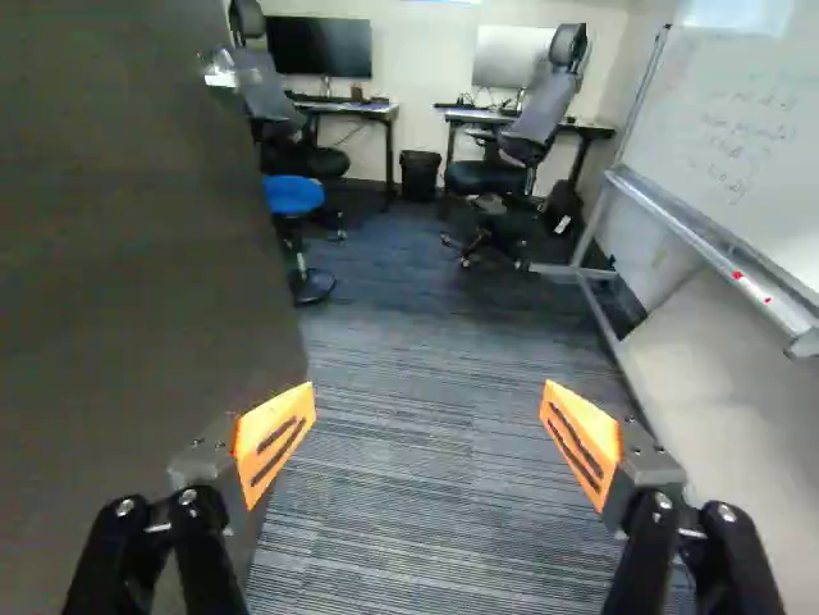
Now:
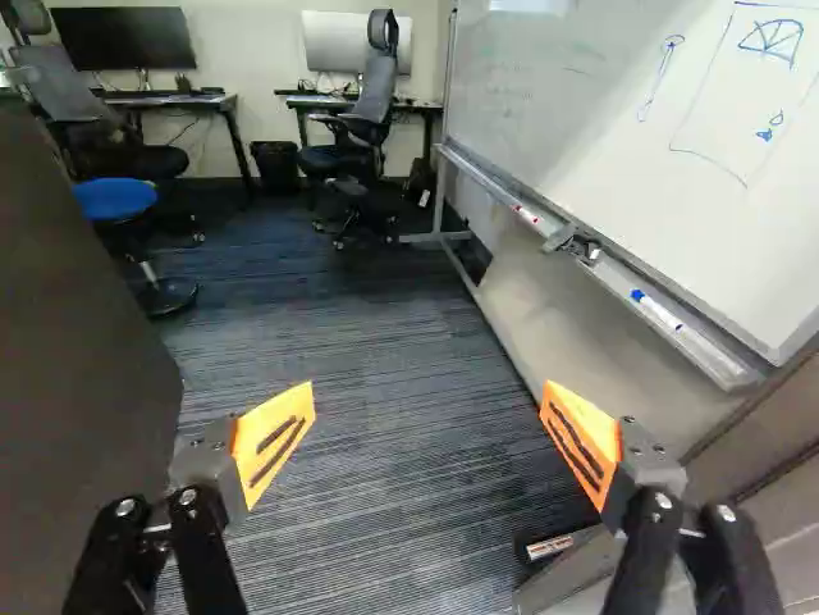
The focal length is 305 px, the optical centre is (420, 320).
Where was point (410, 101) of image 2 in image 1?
[571, 120]
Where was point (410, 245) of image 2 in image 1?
[540, 275]
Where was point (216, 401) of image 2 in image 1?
[331, 401]
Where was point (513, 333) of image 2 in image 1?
[666, 417]
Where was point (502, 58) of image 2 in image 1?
[740, 84]
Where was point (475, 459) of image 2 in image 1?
[595, 570]
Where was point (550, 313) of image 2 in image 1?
[737, 411]
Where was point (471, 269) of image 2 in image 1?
[613, 319]
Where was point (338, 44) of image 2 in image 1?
[507, 59]
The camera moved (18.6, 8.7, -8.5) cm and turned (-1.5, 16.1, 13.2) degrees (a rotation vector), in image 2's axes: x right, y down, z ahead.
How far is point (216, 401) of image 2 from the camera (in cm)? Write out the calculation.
Same point in image 1: (331, 401)
Lens distortion: small
Corrected for the turn = (331, 401) rotated by (1.5, -16.1, -13.2) degrees = (253, 433)
Shift in x = 253 - 216 = 37 px
Pixels from centre = 253 - 420 = -167 px
Depth = (focal length × move right - pixels from centre × move ahead) / shift = (305 × 18.6 - (-167) × (-8.5)) / 37 = (5673 - 1419.5) / 37 = 4253.5 / 37 = 115.0 cm
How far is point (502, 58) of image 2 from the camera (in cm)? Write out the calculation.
Same point in image 1: (740, 84)
Lens distortion: too large to triangulate
Depth by eye ≈ 111.2 cm
